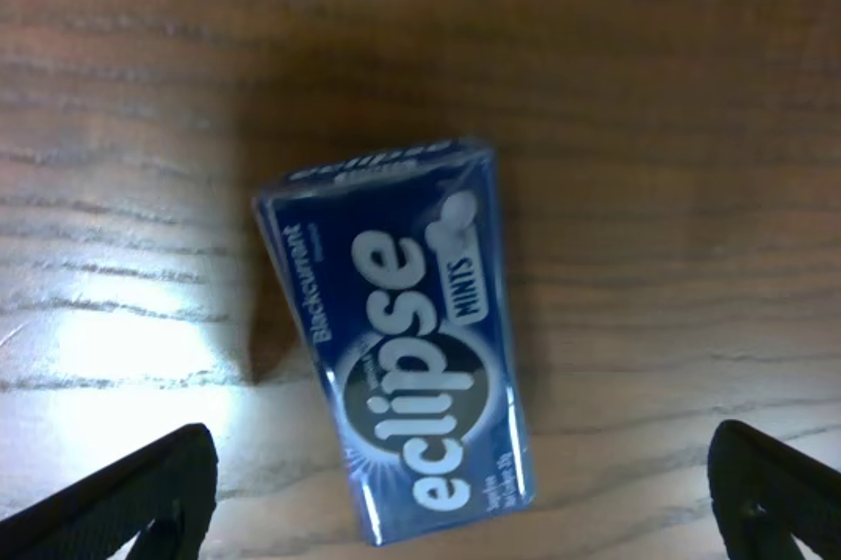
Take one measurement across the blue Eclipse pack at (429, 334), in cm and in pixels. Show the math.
True size ≈ 3.5 cm
Edges: (315, 364), (508, 315)
Apparent size = √((508 − 315)² + (364 − 315)²) = 199 px
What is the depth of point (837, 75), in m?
0.110
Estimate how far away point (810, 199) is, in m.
0.120
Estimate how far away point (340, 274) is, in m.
0.082
